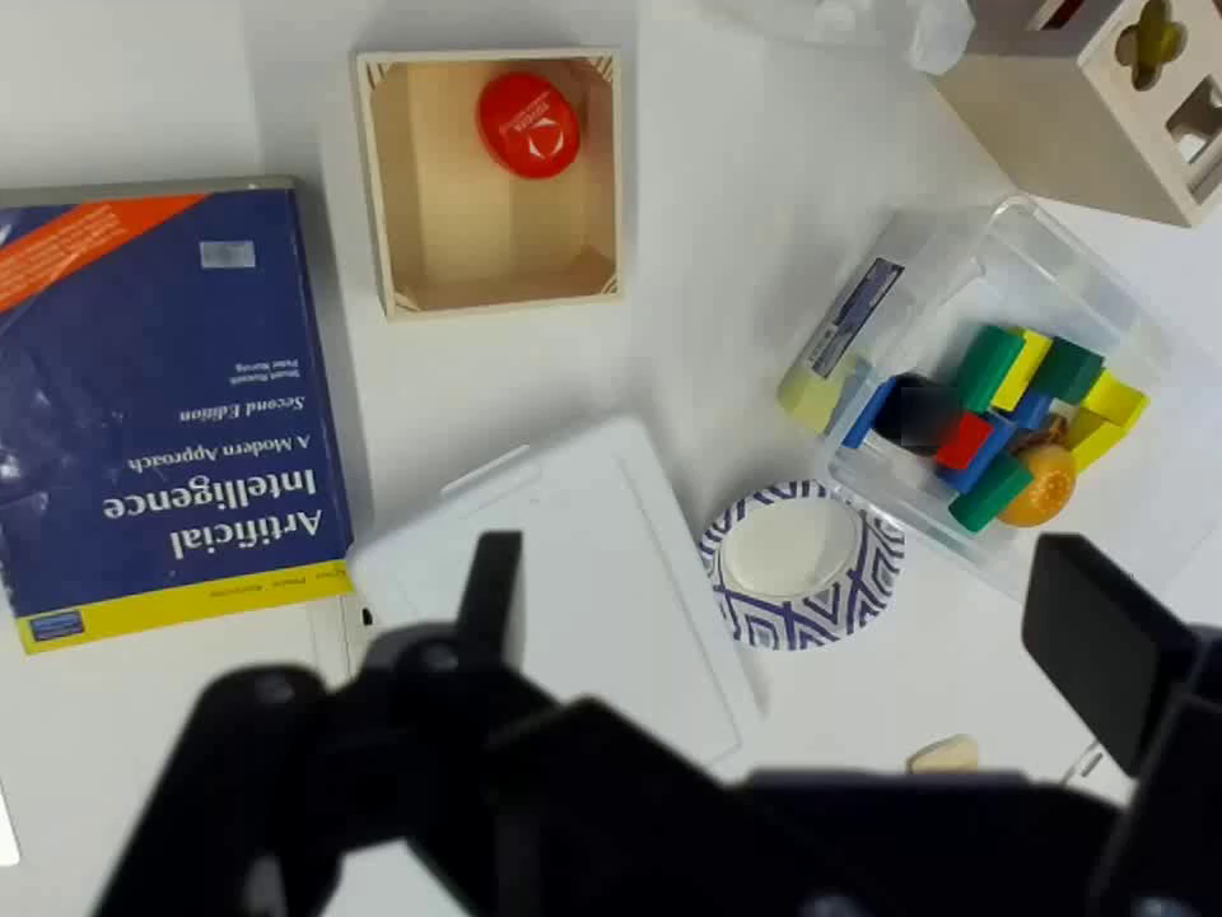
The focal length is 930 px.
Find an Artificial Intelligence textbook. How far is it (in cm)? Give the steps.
Position in the image: (126, 420)
Endpoints: (89, 186), (162, 626)
Span in pixels = √((162 − 89)² + (626 − 186)²) = 446 px
True span ≈ 24.4 cm
Distance from the camera = focal length × true span ÷ span in pixels = 930 × 24.4 ÷ 446 = 50.9 cm
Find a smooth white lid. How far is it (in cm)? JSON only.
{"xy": [591, 575], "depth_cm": 61.7}
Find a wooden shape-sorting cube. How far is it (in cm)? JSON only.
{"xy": [1113, 142], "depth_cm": 50.9}
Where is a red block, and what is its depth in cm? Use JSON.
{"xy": [964, 441], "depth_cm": 67.9}
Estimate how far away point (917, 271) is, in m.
0.58
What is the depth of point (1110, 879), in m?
0.07
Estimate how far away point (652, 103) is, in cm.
54.7
